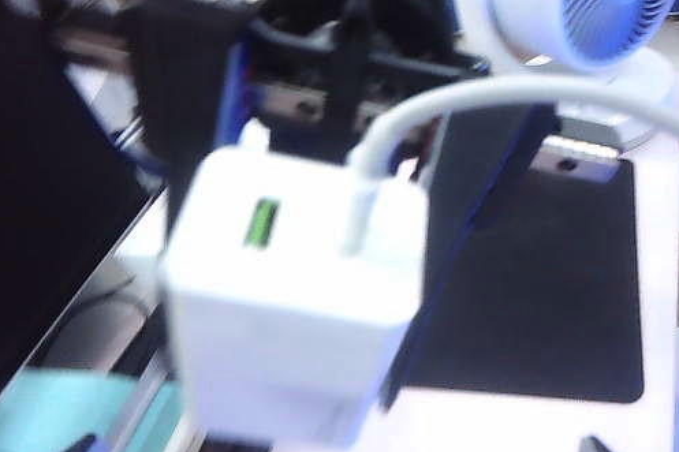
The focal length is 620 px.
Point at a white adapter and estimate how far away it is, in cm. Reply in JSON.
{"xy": [288, 321], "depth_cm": 10.9}
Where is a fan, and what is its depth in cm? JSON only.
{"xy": [574, 3], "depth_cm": 62.0}
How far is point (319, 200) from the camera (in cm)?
11.3
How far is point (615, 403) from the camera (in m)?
0.503
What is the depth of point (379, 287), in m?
0.107
